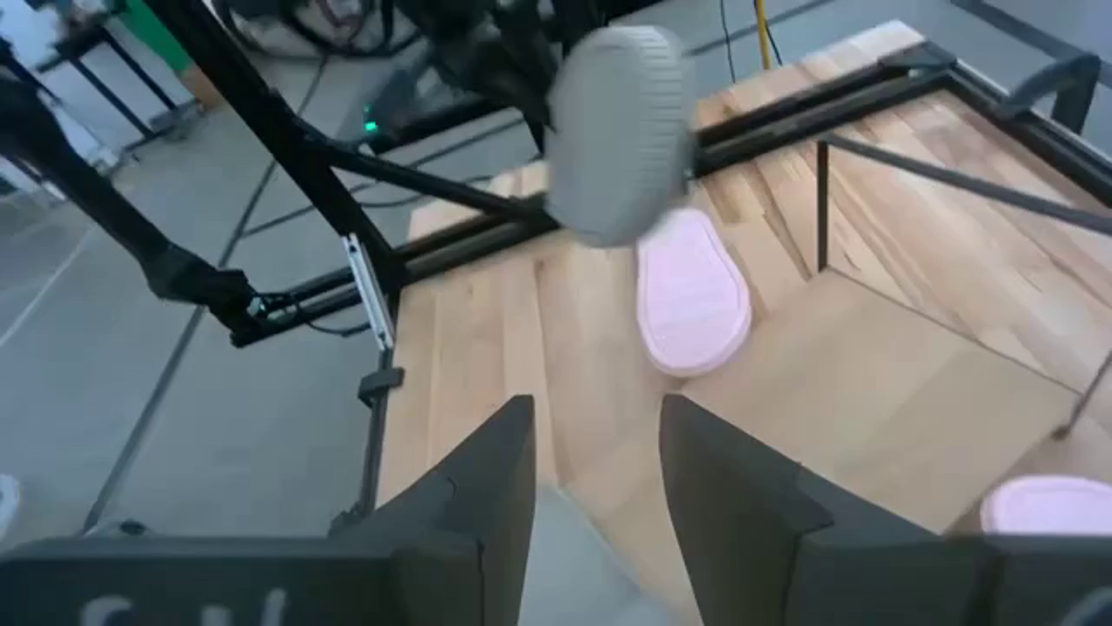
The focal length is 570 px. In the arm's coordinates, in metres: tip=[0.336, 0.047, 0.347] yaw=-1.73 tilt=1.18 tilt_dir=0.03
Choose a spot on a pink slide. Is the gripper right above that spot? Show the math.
Pink slide: at (692, 293)
Where the gripper would land: below the image
Gap right in the image ≈ 0.003 m
Gap up in the image ≈ 0.316 m
Image right, in the arm's axes = (cos(yaw), sin(yaw)) = (cos(-1.73), sin(-1.73)) = (-0.159, -0.987)
Image up, in the arm's axes = (-sin(yaw), cos(yaw)) = (0.987, -0.159)
Move = gap right × image right + gap up × image up = 0.003 × (-0.159, -0.987) + 0.316 × (0.987, -0.159) = (0.311, -0.053) m
New position = tip + move = (0.336, 0.047) + (0.311, -0.053) = (0.647, -0.006) m
Length of the move = √(0.311² + (-0.053)²) = 0.315 m
Lined up (within 0.02 m)? 0.315 ≥ 0.02, so no
